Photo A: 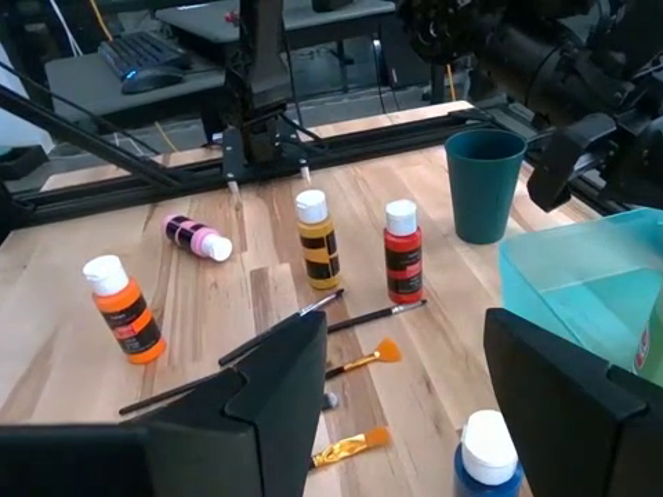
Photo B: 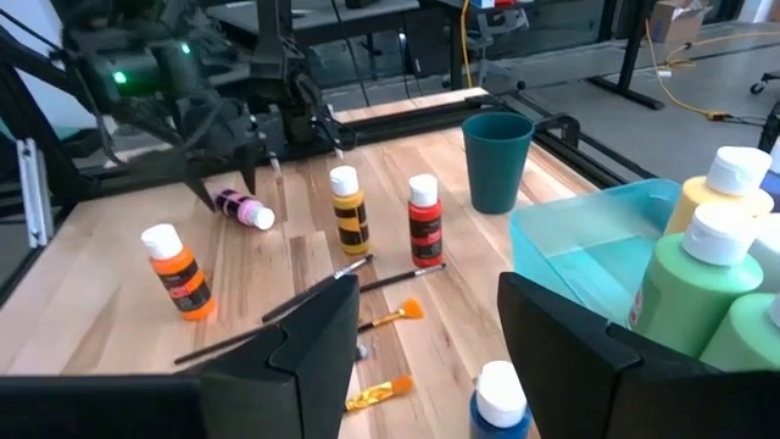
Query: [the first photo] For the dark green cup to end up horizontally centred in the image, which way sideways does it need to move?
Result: Left
